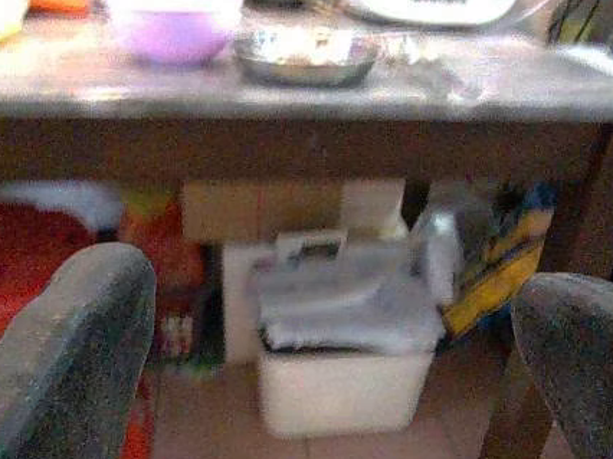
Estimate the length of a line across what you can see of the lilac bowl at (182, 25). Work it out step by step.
Physical size ≈ 12.9 cm
Opposite edges: (111, 25), (238, 25)
Size in the image = 238 - 111 = 127 px
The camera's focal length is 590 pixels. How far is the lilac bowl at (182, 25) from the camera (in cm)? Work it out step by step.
Distance from the camera = focal length · physical size / size in the image = 590 · 12.9 / 127 = 59.9 cm
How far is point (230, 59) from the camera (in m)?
0.644
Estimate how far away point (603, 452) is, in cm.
8.1
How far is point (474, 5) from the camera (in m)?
0.922
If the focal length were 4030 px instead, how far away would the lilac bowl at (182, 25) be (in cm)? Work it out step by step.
Distance from the camera = focal length · physical size / size in the image = 4030 · 12.9 / 127 = 409.3 cm
